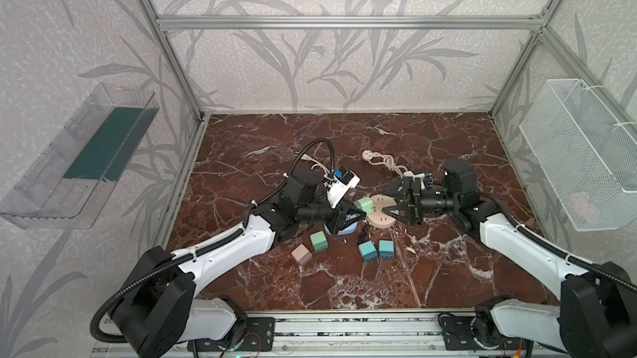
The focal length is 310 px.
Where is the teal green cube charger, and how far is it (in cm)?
(386, 246), 87.8 cm
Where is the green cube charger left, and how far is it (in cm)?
(320, 243), 87.8 cm
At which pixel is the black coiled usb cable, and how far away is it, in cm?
(364, 236), 90.7 cm
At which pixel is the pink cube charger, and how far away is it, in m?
(301, 253), 0.859 m
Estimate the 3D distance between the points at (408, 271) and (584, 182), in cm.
51.3
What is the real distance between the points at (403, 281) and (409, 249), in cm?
9.1
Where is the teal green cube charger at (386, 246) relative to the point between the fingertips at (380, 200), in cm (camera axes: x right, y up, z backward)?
2.9, -15.0, -9.6
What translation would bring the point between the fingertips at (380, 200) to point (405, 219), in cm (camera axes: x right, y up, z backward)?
5.6, -4.0, 2.9
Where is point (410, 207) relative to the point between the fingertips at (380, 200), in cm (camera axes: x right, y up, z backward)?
6.2, -0.5, 5.4
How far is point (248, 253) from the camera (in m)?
0.552
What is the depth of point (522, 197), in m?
1.011
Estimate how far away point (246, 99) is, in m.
1.233
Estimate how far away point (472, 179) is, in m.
0.659
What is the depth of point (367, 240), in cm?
89.7
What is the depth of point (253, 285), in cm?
83.0
